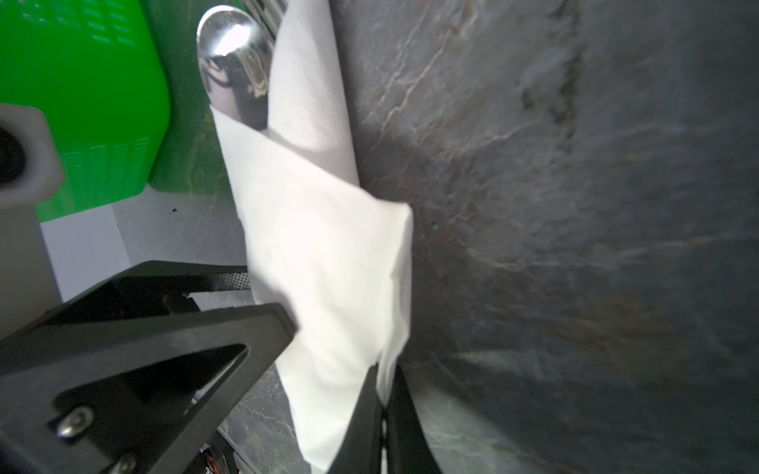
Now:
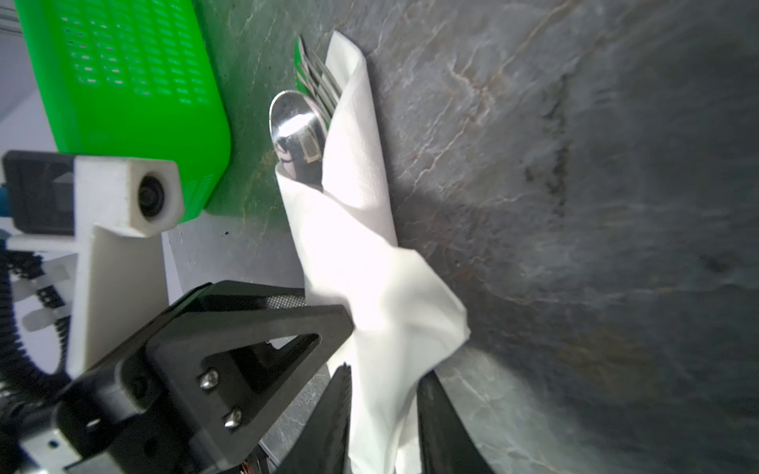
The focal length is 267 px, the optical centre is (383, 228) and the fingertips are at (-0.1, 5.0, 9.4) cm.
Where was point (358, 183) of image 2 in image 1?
[314, 121]
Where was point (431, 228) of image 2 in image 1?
[403, 183]
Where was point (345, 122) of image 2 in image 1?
[297, 36]
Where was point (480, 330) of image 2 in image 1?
[462, 306]
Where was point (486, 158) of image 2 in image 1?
[472, 83]
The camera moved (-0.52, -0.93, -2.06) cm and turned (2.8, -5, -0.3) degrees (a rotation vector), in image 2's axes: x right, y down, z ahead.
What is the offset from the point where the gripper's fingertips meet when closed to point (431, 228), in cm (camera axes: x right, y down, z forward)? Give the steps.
Same point in image 1: (403, 183)
Lens distortion: small
With the camera's turn undone = (403, 183) rotated by (-2.8, 5, 0.3) degrees = (427, 196)
Parallax in y = 196 - 228 = -32 px
Pixels from centre = 196 - 228 = -32 px
Depth = (focal length × move down - pixels from centre × move ahead) / parallax = (267 × (-0.93) - (-32) × (-2.06)) / (-32) = (-248.31 - 65.92) / (-32) = -314.23 / (-32) = 9.8 cm
Right of the camera = (x - centre x) × depth / focal length = (431 - 383) × 9.8 / 267 = 1.8 cm
Down from the camera = (y - centre y) × depth / focal length = (228 - 228) × 9.8 / 267 = 0.0 cm
From the fingertips = (right, down, depth) - fingertips = (1.8, 0.0, 9.8) - (-0.1, 5.0, 9.4) = (1.9, -5.0, 0.4) cm
Between the fingers? no
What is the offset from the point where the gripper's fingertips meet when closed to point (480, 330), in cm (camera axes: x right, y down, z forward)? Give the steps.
Same point in image 1: (462, 306)
Lens distortion: small
With the camera's turn undone = (462, 306) rotated by (-2.8, 5, 0.3) degrees = (489, 324)
Parallax in x = 489 - 480 = 9 px, too small to triangulate
Depth by eye ≈ 10.0 cm
Right of the camera ≈ 3.6 cm
Down from the camera ≈ 3.6 cm
From the fingertips = (right, down, depth) - fingertips = (3.6, 3.6, 10.0) - (-0.1, 5.0, 9.4) = (3.7, -1.4, 0.6) cm
Between the fingers? maybe
